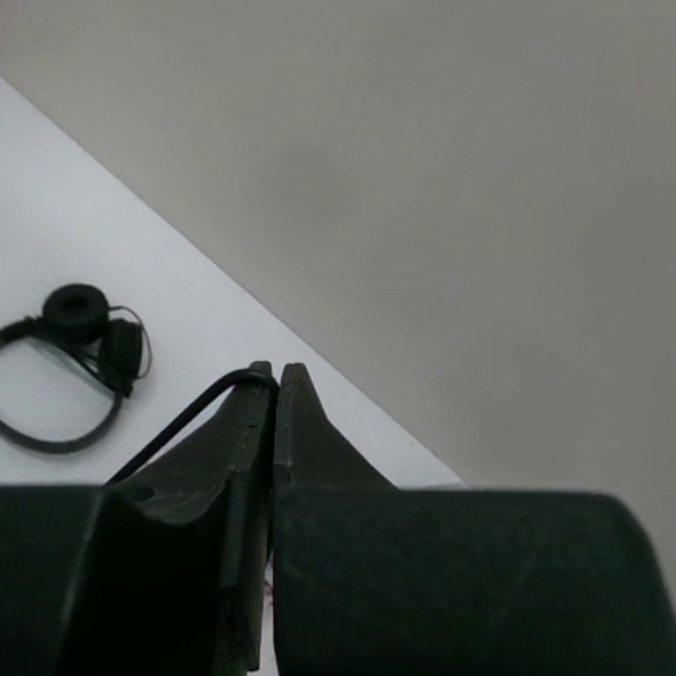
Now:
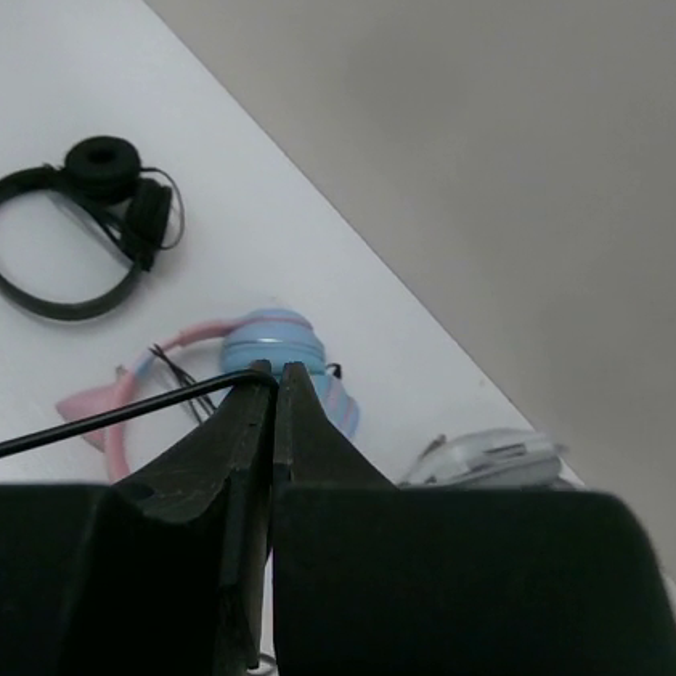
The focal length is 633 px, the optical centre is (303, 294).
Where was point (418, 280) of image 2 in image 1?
[349, 366]
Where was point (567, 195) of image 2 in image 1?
[459, 297]
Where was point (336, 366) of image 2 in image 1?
hidden
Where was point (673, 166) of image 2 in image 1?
[532, 275]
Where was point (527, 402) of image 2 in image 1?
[450, 455]
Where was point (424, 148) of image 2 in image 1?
[343, 265]
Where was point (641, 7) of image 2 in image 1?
[493, 169]
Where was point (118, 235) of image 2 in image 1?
[96, 370]
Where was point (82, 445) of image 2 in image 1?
hidden
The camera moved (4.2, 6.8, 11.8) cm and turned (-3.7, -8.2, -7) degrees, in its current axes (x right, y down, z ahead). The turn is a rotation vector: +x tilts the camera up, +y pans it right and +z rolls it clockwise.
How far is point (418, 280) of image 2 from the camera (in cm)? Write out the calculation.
Match in image 1: (349, 366)
Lens distortion: small
Without the rotation = (349, 366) rotated by (3.7, 8.2, 7) degrees = (434, 337)
Parallax in y = 337 - 280 = 57 px
Pixels from centre = 337 - 294 = 43 px
Depth = (focal length · move down - pixels from centre · move ahead) / parallax = (633 · 6.8 - 43 · 11.8) / 57 = (4304.4 - 507.4) / 57 = 3797 / 57 = 66.6 cm
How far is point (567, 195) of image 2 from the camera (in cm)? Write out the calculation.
Match in image 1: (459, 297)
Lens distortion: small
Without the rotation = (459, 297) rotated by (3.7, 8.2, 7) degrees = (560, 281)
Parallax in y = 281 - 195 = 86 px
Pixels from centre = 281 - 294 = -13 px
Depth = (focal length · move down - pixels from centre · move ahead) / parallax = (633 · 6.8 - (-13) · 11.8) / 86 = (4304.4 - (-153.4)) / 86 = 4457.8 / 86 = 51.8 cm
